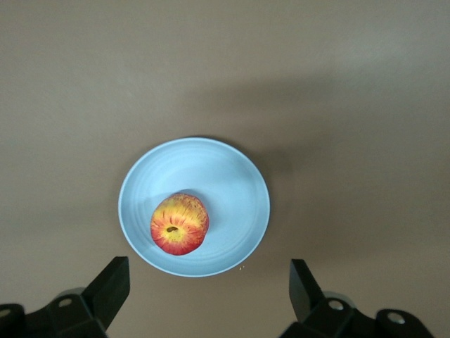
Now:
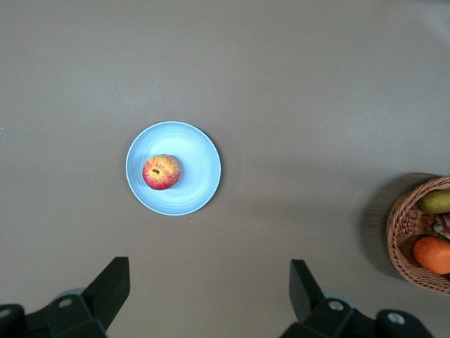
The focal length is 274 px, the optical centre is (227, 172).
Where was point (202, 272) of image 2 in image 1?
[273, 324]
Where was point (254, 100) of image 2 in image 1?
[290, 65]
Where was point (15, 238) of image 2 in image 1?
out of view
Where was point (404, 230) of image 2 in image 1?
out of view
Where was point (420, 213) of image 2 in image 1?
out of view
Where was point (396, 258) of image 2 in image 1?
out of view
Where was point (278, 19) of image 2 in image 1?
out of view
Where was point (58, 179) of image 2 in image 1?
[31, 271]
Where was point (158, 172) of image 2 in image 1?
[176, 229]
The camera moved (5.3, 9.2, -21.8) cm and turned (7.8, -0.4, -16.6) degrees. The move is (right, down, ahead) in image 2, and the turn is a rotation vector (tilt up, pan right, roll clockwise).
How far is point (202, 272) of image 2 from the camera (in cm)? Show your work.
In image 1: (273, 324)
Lens distortion: small
Without the rotation = (273, 324) rotated by (-7.8, 0.4, 16.6) degrees = (224, 385)
Parallax in y = 385 − 272 = 113 px
Pixels from centre = 385 − 172 = 213 px
Depth = (focal length × move down − pixels from centre × move ahead) ÷ parallax = (274 × 9.2 − 213 × (-21.8)) ÷ 113 = (2520.8 − (-4643.4)) ÷ 113 = 7164.2 ÷ 113 = 63.4 cm
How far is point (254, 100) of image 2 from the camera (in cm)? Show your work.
In image 1: (290, 65)
Lens distortion: small
Without the rotation = (290, 65) rotated by (-7.8, 0.4, 16.6) degrees = (311, 127)
Parallax in x = 311 − 254 = 57 px
Pixels from centre = 311 − 227 = 84 px
Depth = (focal length × move right − pixels from centre × move ahead) ÷ parallax = (274 × 5.3 − 84 × (-21.8)) ÷ 57 = (1452.2 − (-1831.2)) ÷ 57 = 3283.4 ÷ 57 = 57.6 cm
